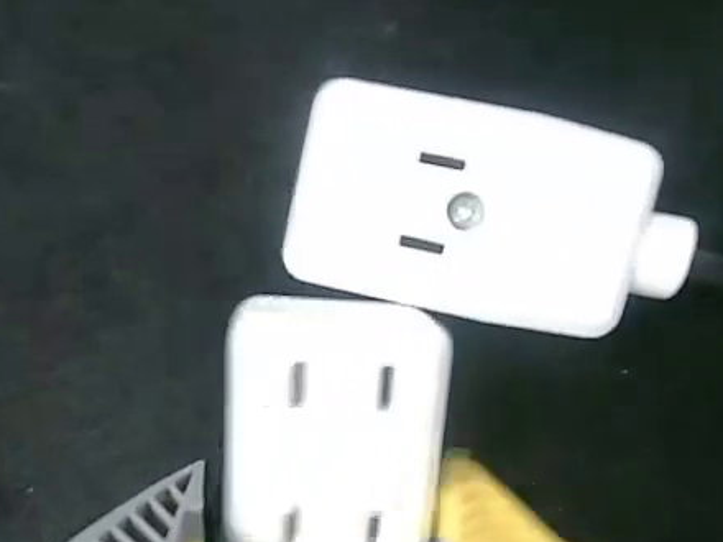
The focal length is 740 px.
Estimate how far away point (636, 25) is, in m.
0.112
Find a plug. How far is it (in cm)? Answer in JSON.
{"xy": [337, 383], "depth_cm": 10.2}
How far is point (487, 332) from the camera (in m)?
0.121
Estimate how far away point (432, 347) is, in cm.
10.1
